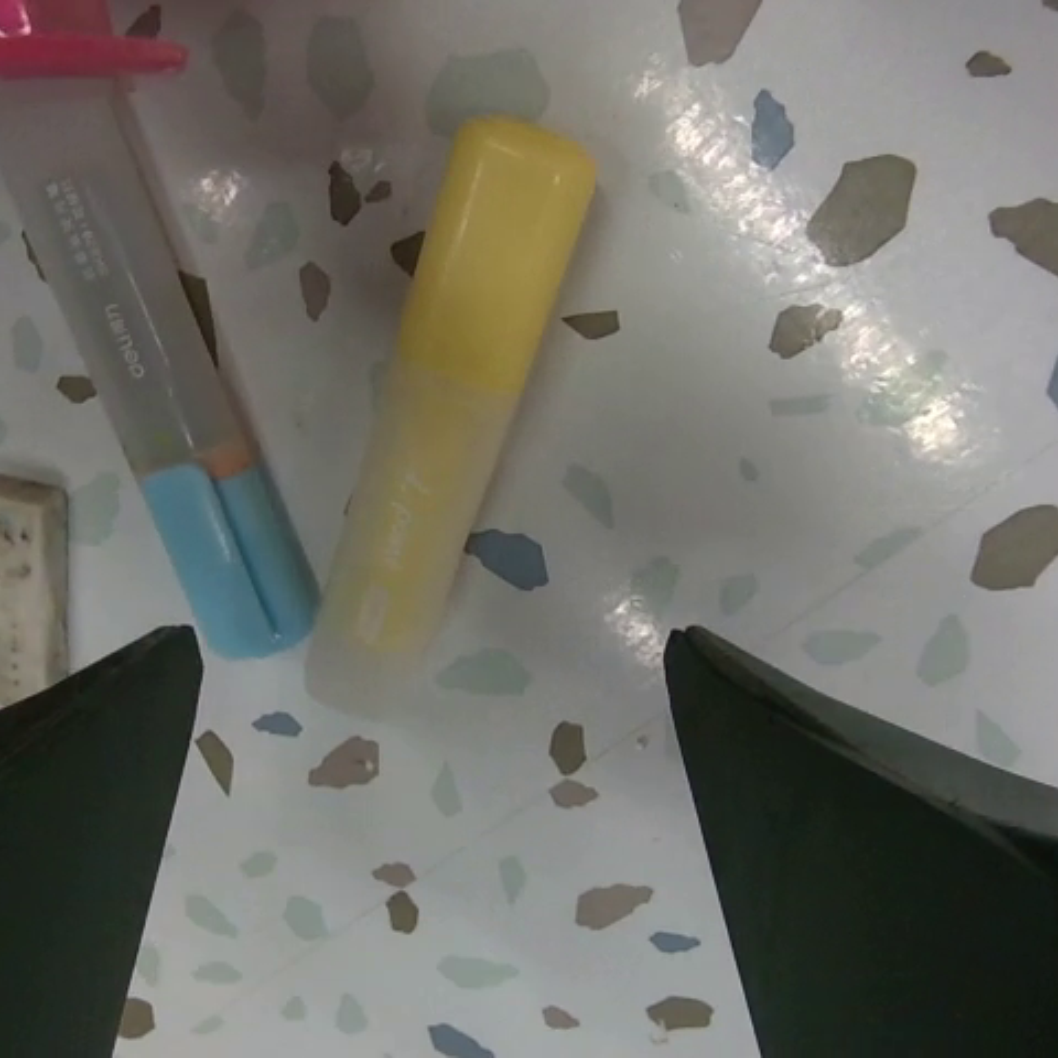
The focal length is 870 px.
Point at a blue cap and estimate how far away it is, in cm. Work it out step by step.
Location: (234, 552)
Endpoints: (199, 468), (276, 651)
Size in the image = sqrt((276 - 199)^2 + (651 - 468)^2) = 199 px
True size: about 4.1 cm
Distance = focal length * true size / size in the image = 870 * 4.1 / 199 = 17.9 cm
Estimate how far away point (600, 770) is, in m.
0.195
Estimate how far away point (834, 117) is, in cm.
14.0
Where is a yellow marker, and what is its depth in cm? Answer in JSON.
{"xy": [519, 186], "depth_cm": 13.5}
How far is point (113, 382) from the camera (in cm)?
16.3
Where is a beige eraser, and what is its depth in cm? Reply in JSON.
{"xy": [9, 545], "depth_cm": 18.2}
